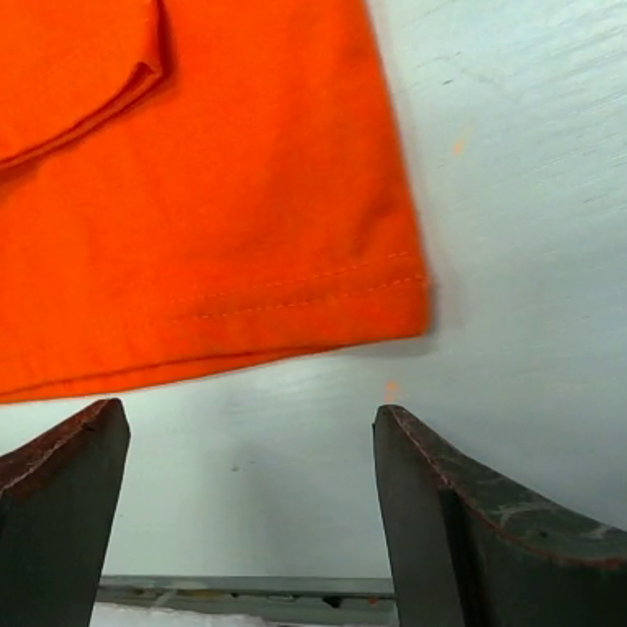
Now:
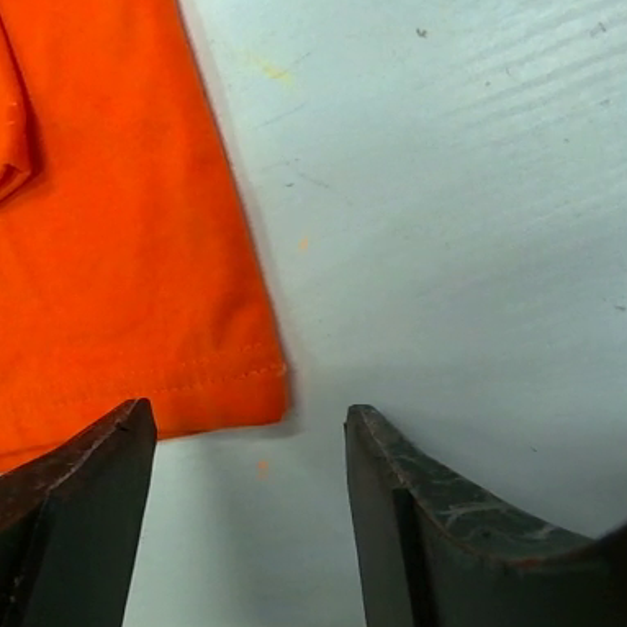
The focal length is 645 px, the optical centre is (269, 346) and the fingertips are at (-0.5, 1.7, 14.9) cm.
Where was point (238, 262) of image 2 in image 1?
[384, 167]
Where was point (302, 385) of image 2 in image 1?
[447, 297]
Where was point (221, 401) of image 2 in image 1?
[358, 315]
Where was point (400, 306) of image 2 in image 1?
[567, 211]
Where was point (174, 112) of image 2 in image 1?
[321, 3]
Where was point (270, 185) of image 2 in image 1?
[426, 83]
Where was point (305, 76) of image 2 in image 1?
out of view
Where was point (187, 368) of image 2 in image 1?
[319, 280]
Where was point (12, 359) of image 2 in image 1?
[126, 274]
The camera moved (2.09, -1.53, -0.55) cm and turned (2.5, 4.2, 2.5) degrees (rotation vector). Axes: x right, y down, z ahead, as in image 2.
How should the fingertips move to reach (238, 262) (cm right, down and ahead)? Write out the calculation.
Match in image 1: (384, 167)
Lens distortion: small
Corrected for the turn = (384, 167) rotated by (-2.5, -4.2, -2.5) degrees = (328, 195)
Parallax in x = 328 - 238 = 90 px
Pixels from centre = 328 - 269 = 59 px
Depth = (focal length × move right - pixels from centre × move ahead) / parallax = (645 × 2.09 - 59 × (-0.55)) / 90 = (1348.05 - (-32.45)) / 90 = 1380.5 / 90 = 15.3 cm
Right of the camera = (x - centre x) × depth / focal length = (238 - 269) × 15.3 / 645 = -0.7 cm
Down from the camera = (y - centre y) × depth / focal length = (262 - 346) × 15.3 / 645 = -2.0 cm
From the fingertips = (right, down, depth) - fingertips = (-0.7, -2.0, 15.3) - (-0.5, 1.7, 14.9) = (-0.2, -3.7, 0.4) cm
If I closed now, would that point be between the fingertips? no
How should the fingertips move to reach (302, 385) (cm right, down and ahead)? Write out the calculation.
Match in image 1: (447, 297)
Lens distortion: small
Corrected for the turn = (447, 297) rotated by (-2.5, -4.2, -2.5) degrees = (395, 319)
Parallax in x = 395 - 302 = 93 px
Pixels from centre = 395 - 269 = 126 px
Depth = (focal length × move right - pixels from centre × move ahead) / parallax = (645 × 2.09 - 126 × (-0.55)) / 93 = (1348.05 - (-69.3)) / 93 = 1417.35 / 93 = 15.2 cm
Right of the camera = (x - centre x) × depth / focal length = (302 - 269) × 15.2 / 645 = 0.8 cm
Down from the camera = (y - centre y) × depth / focal length = (385 - 346) × 15.2 / 645 = 0.9 cm
From the fingertips = (right, down, depth) - fingertips = (0.8, 0.9, 15.2) - (-0.5, 1.7, 14.9) = (1.3, -0.8, 0.3) cm
If I closed now, would that point be between the fingertips? maybe
